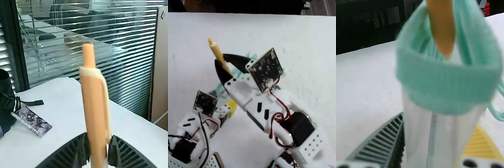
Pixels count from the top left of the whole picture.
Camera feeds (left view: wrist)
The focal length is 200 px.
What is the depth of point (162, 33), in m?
1.007
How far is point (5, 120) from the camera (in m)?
0.497
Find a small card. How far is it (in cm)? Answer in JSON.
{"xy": [33, 119], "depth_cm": 53.0}
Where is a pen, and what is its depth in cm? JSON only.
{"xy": [94, 133], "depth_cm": 12.8}
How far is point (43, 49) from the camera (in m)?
0.725
